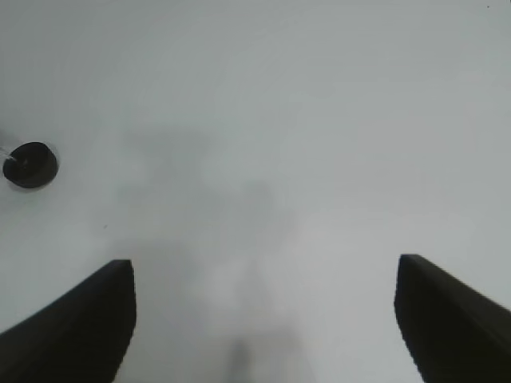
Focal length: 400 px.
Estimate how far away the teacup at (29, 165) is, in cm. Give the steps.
Physical size ≈ 4.6 cm
Opposite edges: (14, 150), (48, 184)
Apparent size = sqrt((48 - 14)^2 + (184 - 150)^2) = 48 px
Distance from the camera = focal length * physical size / apparent size = 400 * 4.6 / 48 = 38.3 cm
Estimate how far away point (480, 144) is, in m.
0.399
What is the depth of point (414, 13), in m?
0.498
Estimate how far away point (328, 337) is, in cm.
31.6
